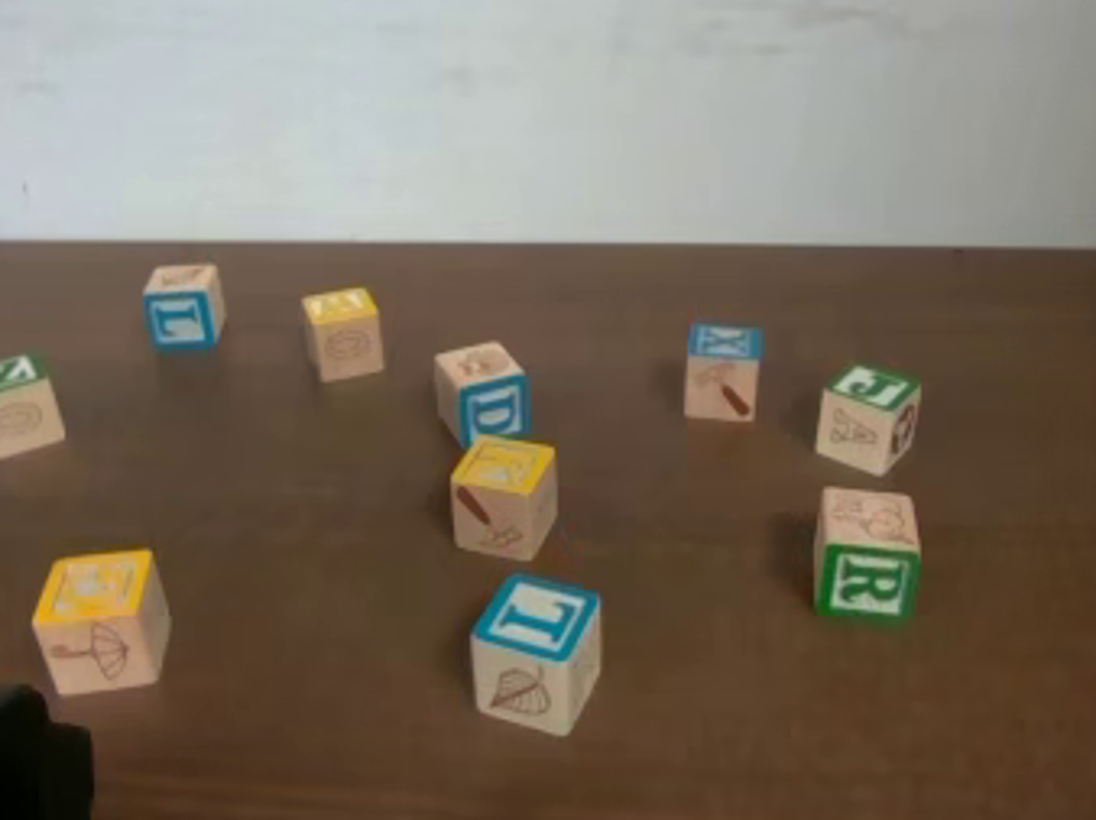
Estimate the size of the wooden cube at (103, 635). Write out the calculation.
Actual size ≈ 4.2 cm
Endpoints: (92, 554), (111, 689)
Size in pixels = √((111 − 92)² + (689 − 554)²) = 136 px
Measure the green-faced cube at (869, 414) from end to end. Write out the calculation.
Actual size ≈ 4.0 cm
Endpoints: (856, 466), (880, 372)
Size in pixels = √((880 − 856)² + (466 − 372)²) = 97 px
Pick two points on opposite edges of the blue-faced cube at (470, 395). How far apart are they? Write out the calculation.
Actual size ≈ 3.7 cm
Endpoints: (440, 401), (526, 385)
Size in pixels = √((526 − 440)² + (401 − 385)²) = 87 px
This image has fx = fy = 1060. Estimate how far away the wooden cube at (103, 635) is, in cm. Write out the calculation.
Depth = focal length × actual size / size in pixels = 1060 × 4.2 / 136 = 32.7 cm
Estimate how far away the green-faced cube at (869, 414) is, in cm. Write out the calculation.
Depth = focal length × actual size / size in pixels = 1060 × 4.0 / 97 = 43.7 cm
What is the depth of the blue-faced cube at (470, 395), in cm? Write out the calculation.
Depth = focal length × actual size / size in pixels = 1060 × 3.7 / 87 = 45.1 cm
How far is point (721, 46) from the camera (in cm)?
58.6
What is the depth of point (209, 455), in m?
0.442
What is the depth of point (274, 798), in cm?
29.3
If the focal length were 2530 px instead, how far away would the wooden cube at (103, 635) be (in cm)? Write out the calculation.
Depth = focal length × actual size / size in pixels = 2530 × 4.2 / 136 = 78.1 cm
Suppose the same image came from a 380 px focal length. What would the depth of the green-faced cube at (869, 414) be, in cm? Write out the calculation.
Depth = focal length × actual size / size in pixels = 380 × 4.0 / 97 = 15.7 cm
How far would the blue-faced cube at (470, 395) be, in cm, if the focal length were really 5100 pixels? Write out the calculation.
Depth = focal length × actual size / size in pixels = 5100 × 3.7 / 87 = 216.9 cm
